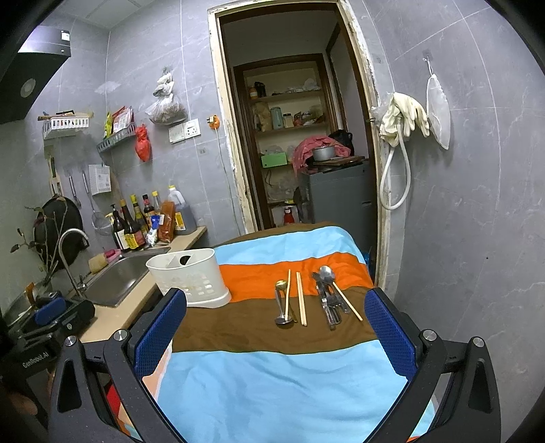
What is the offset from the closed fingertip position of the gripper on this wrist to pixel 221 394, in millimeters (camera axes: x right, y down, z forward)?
(-81, 213, 109)

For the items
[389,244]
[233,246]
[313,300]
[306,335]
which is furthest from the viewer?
[389,244]

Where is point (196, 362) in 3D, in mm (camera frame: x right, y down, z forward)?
(-139, 237, 302)

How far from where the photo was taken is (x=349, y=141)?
173.7 cm

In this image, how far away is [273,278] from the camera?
20.95 inches

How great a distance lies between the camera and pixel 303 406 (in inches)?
8.15

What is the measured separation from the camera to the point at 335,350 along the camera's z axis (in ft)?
0.95

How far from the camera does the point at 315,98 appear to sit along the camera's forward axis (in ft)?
6.38

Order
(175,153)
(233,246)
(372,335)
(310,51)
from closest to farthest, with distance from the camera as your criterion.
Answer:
(372,335)
(233,246)
(175,153)
(310,51)

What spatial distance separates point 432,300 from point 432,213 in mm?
407

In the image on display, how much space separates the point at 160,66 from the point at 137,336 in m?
1.26

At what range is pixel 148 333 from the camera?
0.218 feet

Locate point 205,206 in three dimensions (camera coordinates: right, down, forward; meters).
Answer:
(-0.349, -0.119, 1.027)

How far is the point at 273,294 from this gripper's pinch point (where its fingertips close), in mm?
363

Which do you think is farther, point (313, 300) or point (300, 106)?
point (300, 106)

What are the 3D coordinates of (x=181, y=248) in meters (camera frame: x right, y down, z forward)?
(-0.394, 0.079, 0.830)

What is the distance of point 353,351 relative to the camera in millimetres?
278

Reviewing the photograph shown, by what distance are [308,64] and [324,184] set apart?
154.7 cm

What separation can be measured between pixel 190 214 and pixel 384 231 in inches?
40.36

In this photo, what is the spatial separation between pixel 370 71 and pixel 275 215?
1.83 m

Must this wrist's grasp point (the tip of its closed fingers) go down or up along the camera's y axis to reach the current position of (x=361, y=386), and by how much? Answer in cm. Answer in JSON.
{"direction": "down", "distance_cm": 18.6}

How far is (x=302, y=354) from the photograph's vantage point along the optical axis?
0.968 ft

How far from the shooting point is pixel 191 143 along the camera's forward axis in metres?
0.91

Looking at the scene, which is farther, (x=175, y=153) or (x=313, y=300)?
(x=175, y=153)

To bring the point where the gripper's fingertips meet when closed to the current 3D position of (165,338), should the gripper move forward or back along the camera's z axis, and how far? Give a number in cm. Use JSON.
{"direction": "back", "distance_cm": 5.1}

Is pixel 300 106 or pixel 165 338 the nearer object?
pixel 165 338

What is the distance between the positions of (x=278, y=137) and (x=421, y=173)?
169.8 cm
